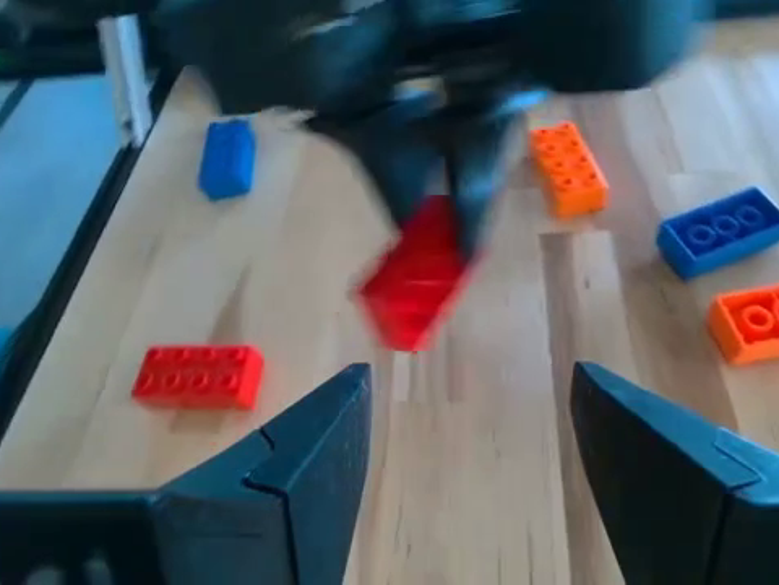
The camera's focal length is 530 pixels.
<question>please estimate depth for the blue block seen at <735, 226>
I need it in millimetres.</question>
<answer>299 millimetres</answer>
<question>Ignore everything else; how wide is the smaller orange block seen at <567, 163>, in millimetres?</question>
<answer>34 millimetres</answer>
